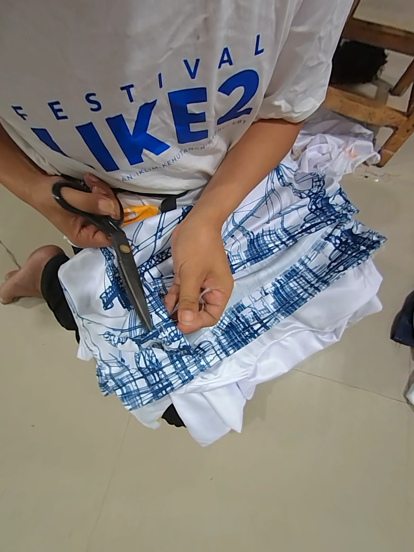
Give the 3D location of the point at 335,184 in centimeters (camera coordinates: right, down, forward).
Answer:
(24.0, -17.0, 40.2)

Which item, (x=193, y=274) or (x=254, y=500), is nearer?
(x=193, y=274)

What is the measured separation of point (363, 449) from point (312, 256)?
1.465ft

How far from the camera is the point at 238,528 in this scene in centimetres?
45.0

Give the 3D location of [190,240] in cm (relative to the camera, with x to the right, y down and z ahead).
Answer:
(-1.9, -4.0, 24.5)

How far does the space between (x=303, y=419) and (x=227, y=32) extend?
632 mm

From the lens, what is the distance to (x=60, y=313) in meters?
0.434

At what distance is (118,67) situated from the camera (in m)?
0.175

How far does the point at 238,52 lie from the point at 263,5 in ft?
0.103

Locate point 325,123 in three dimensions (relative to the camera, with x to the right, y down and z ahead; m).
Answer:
(0.365, -0.468, 0.663)

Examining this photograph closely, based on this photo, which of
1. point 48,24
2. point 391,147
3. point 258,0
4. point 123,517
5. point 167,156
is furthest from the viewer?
point 391,147

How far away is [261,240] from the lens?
14.99 inches

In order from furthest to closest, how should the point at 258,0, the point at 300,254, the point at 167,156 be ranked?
the point at 300,254 > the point at 167,156 > the point at 258,0

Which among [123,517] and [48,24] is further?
[123,517]

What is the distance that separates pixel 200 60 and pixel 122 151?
0.379 ft

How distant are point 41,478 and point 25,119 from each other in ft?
2.092

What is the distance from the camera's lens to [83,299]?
0.998ft

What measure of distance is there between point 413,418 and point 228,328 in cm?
48.5

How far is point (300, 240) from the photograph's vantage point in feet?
1.227

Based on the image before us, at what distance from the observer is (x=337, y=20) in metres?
0.223

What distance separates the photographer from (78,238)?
0.943 ft

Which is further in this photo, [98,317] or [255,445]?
[255,445]

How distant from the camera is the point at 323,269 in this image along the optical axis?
37.2cm
